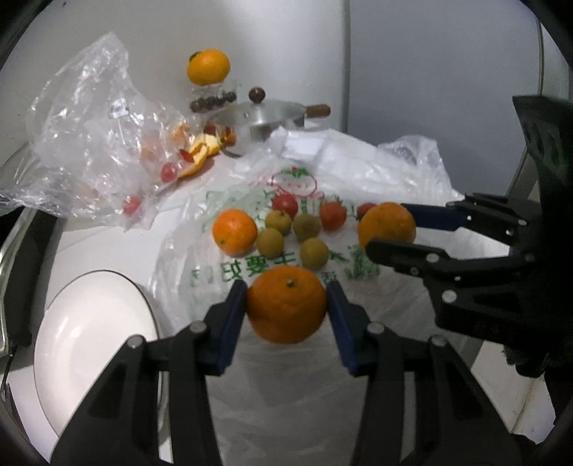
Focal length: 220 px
Operator: I need the actual distance from point <284, 73> to point <236, 376>, not the on-screen one. [cm] Leave out the unit.
Robot: 73.5
Operator: Which is farther out, point <319, 275> or point <284, 73>?
Robot: point <284, 73>
Operator: Estimate the distance between the camera and point <299, 374>. [cm] Leave out the unit.
Robot: 12.5
Operator: Is distance camera to point <321, 192> smaller than 10 centimetres? Write 1 for yes and 0 for no.
Robot: 0
Operator: Compute the depth of point <236, 376> in camera coordinates. [cm] Leave out the unit.
Robot: 12.3
Operator: From where this photo was taken, how far away is point <434, 233>, in cm? Leave out the unit.
Robot: 19.1
Operator: depth from camera for point <303, 342>
[cm] Leave out the unit.
Robot: 14.1
